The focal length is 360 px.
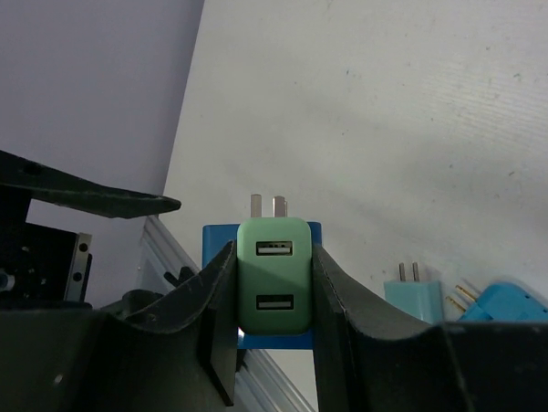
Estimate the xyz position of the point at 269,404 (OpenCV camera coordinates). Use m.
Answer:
(-0.006, 0.245, 0.439)

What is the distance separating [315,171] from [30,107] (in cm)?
46.1

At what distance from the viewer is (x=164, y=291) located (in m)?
0.693

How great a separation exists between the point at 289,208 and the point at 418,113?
18.2cm

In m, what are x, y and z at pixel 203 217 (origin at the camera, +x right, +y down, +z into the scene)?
(-0.114, 0.020, 0.586)

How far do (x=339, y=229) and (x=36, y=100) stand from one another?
1.655ft

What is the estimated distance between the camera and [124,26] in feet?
1.894

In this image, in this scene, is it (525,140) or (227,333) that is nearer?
(227,333)

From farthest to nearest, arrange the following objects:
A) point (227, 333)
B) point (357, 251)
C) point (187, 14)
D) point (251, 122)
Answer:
point (187, 14) → point (251, 122) → point (357, 251) → point (227, 333)

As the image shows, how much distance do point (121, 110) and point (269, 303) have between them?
61.7cm

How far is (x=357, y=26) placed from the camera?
0.360m

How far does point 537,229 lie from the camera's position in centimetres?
24.2

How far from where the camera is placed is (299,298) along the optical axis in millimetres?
88

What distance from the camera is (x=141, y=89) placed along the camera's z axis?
63.5 centimetres

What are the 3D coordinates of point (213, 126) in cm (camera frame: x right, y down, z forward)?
(-9.5, -12.5, 56.7)

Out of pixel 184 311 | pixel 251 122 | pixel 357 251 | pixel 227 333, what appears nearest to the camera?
pixel 227 333

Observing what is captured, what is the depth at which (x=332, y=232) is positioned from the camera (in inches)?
14.97

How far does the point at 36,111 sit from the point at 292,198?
0.435 meters

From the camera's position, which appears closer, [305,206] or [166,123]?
[305,206]

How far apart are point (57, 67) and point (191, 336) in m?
0.648

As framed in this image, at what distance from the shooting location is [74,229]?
0.673m

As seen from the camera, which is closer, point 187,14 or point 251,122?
point 251,122

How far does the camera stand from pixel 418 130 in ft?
1.014
